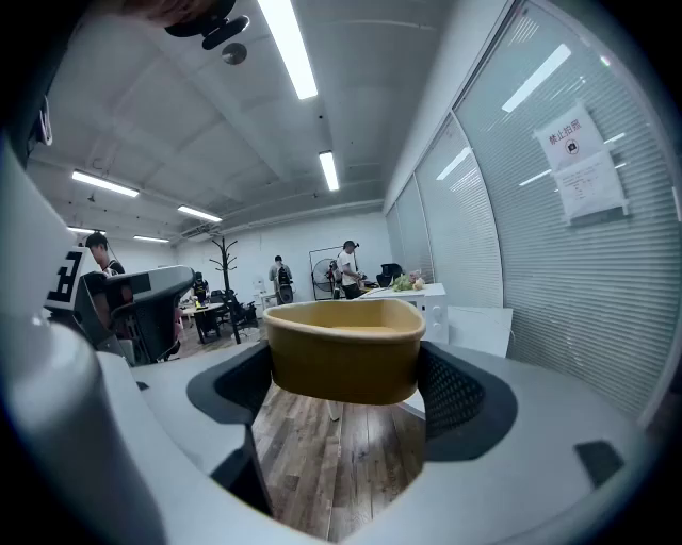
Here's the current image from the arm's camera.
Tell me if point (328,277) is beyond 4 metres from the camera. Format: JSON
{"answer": true}
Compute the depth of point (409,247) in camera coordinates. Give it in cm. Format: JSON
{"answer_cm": 316.9}
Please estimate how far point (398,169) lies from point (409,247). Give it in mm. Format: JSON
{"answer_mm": 1578}
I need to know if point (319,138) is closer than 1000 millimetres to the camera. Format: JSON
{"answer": false}
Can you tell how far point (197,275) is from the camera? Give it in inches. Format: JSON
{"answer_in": 139.3}
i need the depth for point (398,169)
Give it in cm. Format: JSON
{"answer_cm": 275.9}
